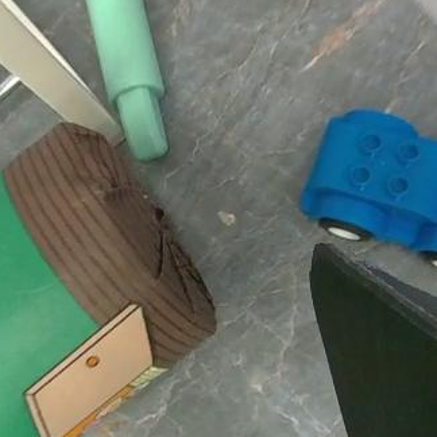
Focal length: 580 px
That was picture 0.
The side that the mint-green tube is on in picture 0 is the left.
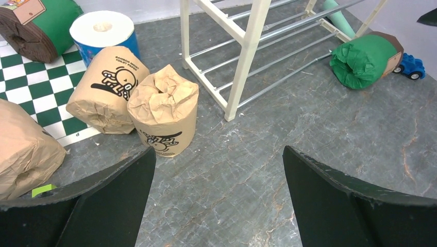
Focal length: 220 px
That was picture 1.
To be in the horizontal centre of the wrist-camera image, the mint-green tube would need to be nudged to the left.
